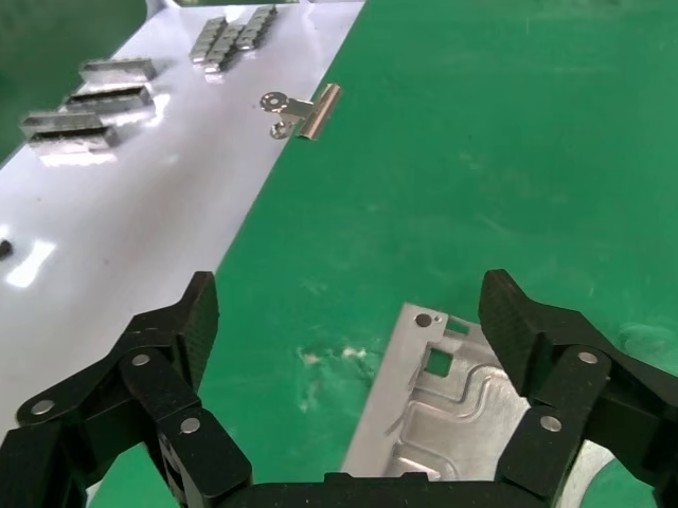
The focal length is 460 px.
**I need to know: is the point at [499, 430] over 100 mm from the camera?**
yes

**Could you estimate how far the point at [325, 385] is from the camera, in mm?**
Its depth is about 240 mm.

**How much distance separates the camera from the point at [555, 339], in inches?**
Its depth is about 4.6 in.

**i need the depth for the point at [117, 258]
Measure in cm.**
47.3 cm from the camera.

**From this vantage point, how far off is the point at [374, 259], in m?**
0.286 m or so.

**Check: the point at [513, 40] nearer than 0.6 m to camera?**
yes

